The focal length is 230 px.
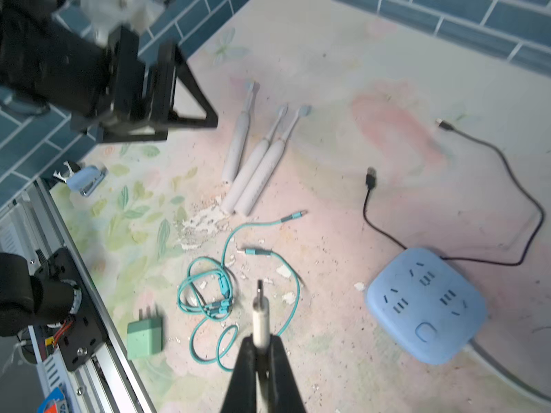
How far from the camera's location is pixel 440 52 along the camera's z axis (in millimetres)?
431

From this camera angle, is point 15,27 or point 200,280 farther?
point 200,280

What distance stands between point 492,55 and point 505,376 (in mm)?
446

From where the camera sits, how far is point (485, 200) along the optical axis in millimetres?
332

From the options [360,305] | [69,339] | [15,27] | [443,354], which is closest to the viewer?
[15,27]

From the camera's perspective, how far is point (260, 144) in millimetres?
404

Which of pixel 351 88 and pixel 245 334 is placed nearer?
pixel 245 334

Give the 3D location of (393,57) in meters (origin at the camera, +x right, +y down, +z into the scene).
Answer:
(0.209, -0.248, 0.445)

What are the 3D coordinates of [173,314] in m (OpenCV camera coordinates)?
(-0.157, 0.153, 0.336)

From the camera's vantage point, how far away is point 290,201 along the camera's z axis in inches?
14.69

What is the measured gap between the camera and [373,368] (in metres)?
0.279

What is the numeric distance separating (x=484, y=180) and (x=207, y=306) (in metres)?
0.416

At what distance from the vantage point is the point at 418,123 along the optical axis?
390 mm

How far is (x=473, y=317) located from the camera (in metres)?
0.259

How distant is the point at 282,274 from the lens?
0.334 meters

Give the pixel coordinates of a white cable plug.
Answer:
(260, 314)

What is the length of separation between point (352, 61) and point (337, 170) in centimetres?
22.1

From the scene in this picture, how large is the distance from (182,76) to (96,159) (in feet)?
1.430
